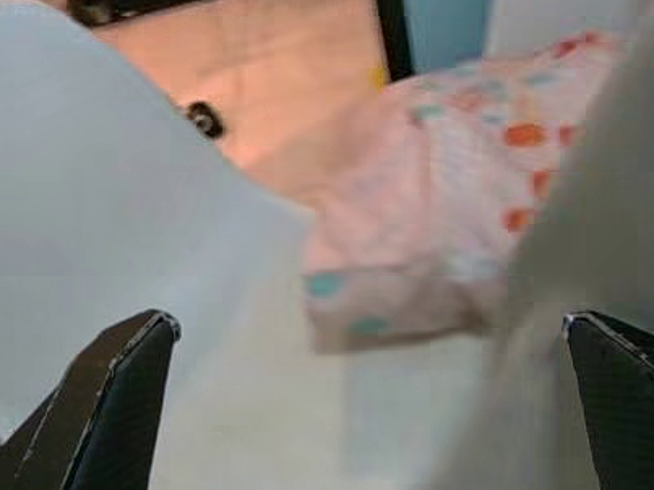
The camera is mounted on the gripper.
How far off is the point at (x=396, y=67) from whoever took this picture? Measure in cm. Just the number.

89.9

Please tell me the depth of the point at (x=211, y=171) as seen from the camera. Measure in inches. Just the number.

32.5

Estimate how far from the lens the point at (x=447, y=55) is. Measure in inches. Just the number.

35.1

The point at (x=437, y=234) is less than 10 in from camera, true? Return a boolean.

false

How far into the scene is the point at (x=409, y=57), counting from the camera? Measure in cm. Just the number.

88.7

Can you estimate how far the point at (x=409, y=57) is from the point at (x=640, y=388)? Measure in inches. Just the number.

33.4

